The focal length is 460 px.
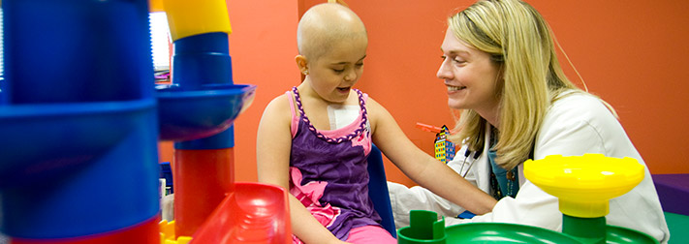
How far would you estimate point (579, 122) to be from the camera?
94 cm

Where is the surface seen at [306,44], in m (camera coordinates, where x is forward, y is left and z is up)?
(1.06, 0.09, 0.18)

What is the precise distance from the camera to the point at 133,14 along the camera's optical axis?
0.28 meters

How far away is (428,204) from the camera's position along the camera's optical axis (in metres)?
1.38

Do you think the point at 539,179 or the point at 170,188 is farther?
the point at 170,188

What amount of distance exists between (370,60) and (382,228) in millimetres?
1758

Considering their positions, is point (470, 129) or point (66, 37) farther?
point (470, 129)

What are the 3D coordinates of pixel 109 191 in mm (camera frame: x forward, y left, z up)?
(243, 125, -37)

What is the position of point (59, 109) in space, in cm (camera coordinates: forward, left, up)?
(21, 13, 1)

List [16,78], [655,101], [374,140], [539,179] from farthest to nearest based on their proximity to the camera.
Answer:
[655,101] > [374,140] > [539,179] > [16,78]

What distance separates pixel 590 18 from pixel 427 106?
956mm

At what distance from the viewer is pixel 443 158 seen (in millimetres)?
2281

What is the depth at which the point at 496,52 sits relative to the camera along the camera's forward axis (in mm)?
1131

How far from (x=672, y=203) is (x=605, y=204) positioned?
73.6 inches

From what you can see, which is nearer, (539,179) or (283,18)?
(539,179)

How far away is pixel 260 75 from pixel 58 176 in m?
2.25

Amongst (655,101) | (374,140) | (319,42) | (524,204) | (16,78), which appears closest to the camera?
(16,78)

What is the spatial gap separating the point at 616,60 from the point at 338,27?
1.96m

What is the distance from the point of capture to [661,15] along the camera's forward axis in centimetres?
227

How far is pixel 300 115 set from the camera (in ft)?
3.55

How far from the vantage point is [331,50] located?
1017 mm

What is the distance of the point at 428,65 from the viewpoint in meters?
2.66

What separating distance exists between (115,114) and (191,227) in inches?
12.8
